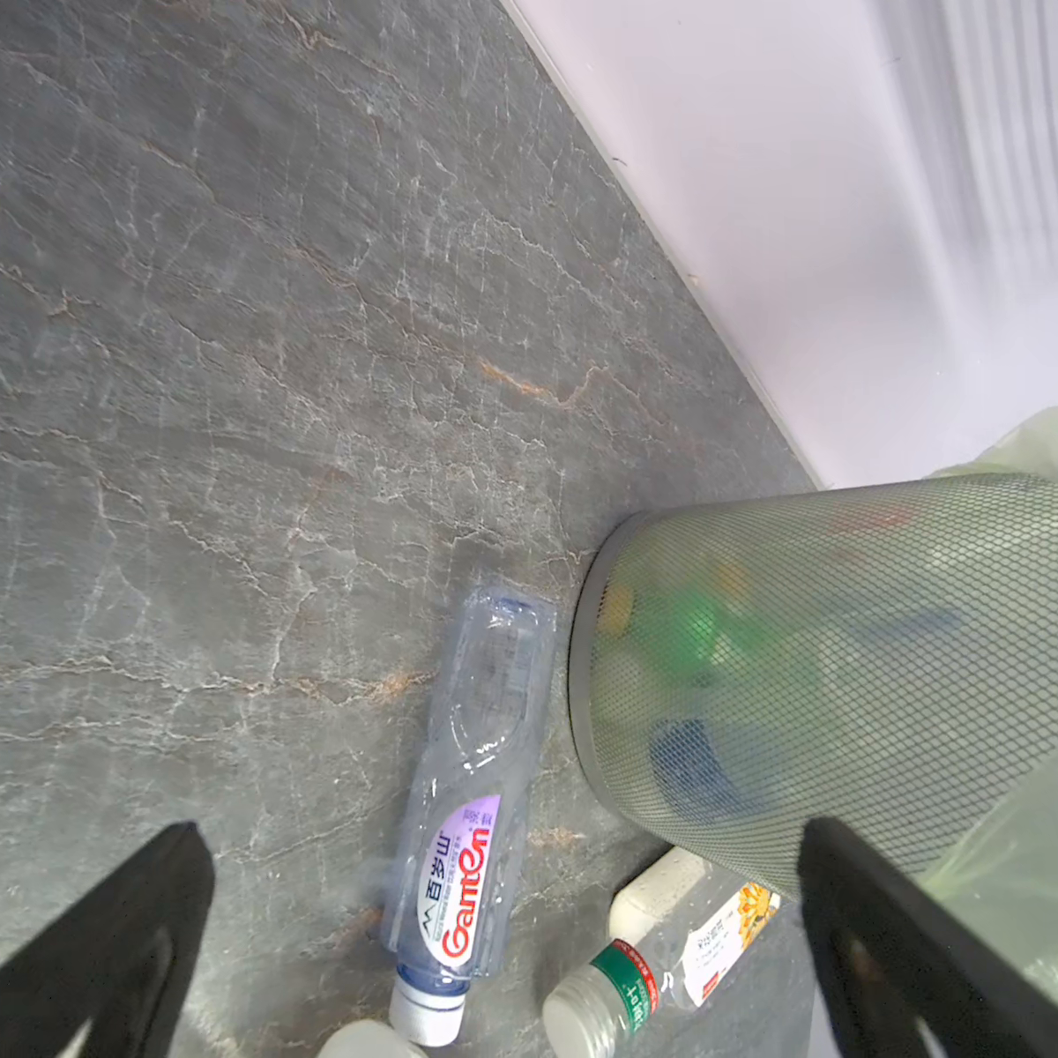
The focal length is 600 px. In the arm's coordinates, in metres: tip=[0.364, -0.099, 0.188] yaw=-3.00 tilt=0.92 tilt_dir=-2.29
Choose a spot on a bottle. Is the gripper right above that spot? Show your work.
Bottle: pixel (465, 817)
Going straight down, the gripper lands at: (148, 701)
Error right in the image ≈ 0.111 m
Error up in the image ≈ -0.054 m
Image right, in the arm's axes = (cos(yaw), sin(yaw)) = (cos(-3.00), sin(-3.00)) = (-0.990, -0.141)
Image up, in the arm's axes = (-sin(yaw), cos(yaw)) = (0.141, -0.990)
Move = error right × image right + error up × image up = 0.111 × (-0.990, -0.141) + (-0.054) × (0.141, -0.990) = (-0.118, 0.038) m
Target = tip + move = (0.364, -0.099) + (-0.118, 0.038) = (0.246, -0.061) m
Distance to move = √((-0.118)² + 0.038²) = 0.124 m
Lined up (within 0.02 m)? 0.124 ≥ 0.02, so no
